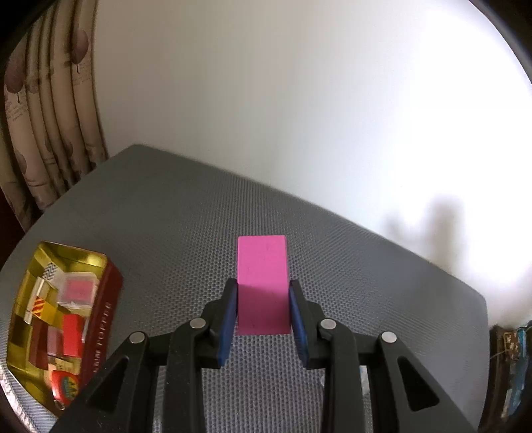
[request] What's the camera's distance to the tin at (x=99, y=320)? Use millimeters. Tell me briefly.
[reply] The tin at (x=99, y=320) sits 163 millimeters from the camera.
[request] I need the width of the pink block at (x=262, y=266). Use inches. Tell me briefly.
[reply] The real-world width of the pink block at (x=262, y=266) is close to 1.1 inches.
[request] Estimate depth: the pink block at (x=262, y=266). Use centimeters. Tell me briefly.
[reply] From where the picture was taken, the pink block at (x=262, y=266) is about 12.0 centimeters away.
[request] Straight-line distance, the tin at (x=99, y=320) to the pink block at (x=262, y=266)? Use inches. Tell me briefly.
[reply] Between the tin at (x=99, y=320) and the pink block at (x=262, y=266), the distance is 8.3 inches.
